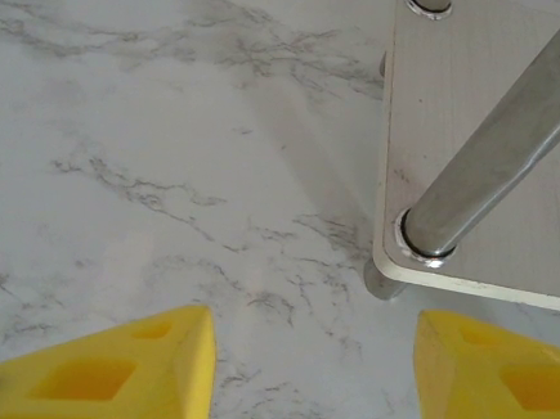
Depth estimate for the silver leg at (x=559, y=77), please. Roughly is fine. Roughly 0.13 metres.
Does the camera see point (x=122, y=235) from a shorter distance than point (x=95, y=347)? No.
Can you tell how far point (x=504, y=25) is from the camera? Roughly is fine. 0.30 metres, roughly.
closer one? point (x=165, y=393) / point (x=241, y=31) Point (x=165, y=393) is the nearer one.
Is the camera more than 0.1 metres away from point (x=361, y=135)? Yes.
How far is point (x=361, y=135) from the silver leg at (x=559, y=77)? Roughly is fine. I get 0.20 metres.
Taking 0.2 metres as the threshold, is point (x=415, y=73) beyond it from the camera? Yes.
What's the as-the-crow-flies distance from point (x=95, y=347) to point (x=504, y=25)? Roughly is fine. It comes to 0.31 metres.
